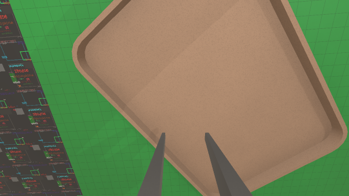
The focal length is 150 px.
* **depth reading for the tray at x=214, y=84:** 18.5 centimetres
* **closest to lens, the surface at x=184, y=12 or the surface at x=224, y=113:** The surface at x=184, y=12
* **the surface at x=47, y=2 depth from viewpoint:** 16.0 centimetres
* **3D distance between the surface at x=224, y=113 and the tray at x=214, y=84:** 4.3 centimetres
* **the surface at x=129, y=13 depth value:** 16.0 centimetres
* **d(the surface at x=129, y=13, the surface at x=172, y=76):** 8.2 centimetres
